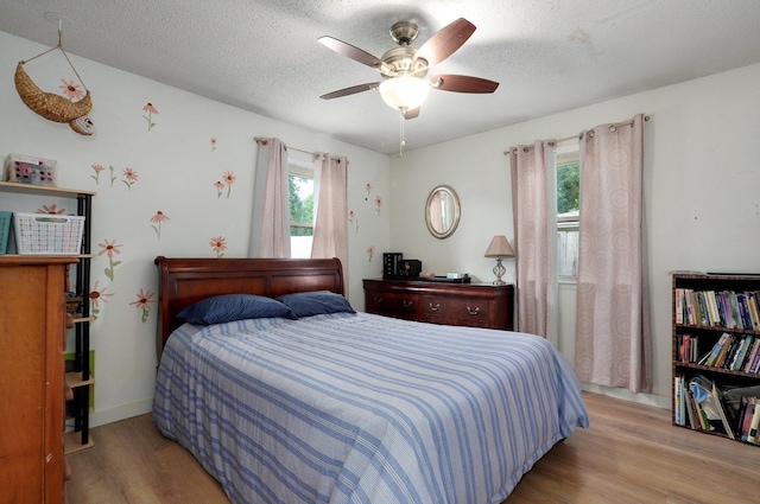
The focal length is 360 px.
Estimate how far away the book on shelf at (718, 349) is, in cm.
245.7
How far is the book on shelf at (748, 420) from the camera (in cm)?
230.5
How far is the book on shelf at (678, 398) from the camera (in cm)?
254.5
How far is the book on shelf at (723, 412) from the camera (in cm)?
237.7
